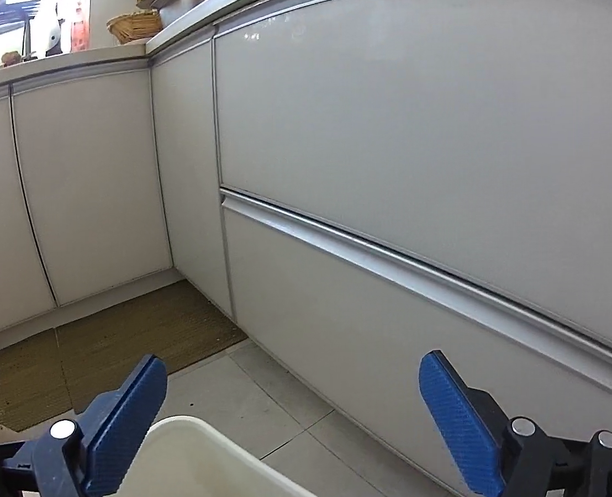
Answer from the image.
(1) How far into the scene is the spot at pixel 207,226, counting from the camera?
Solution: 29 inches
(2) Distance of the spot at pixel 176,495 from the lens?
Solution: 13 inches
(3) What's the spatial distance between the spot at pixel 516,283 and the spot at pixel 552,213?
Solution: 3 inches
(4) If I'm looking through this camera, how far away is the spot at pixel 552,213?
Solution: 9 inches
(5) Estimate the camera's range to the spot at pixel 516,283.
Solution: 11 inches
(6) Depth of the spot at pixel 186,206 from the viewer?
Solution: 32 inches
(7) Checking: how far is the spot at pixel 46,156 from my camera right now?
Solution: 27 inches
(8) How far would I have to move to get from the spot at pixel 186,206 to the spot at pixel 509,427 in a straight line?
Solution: 33 inches
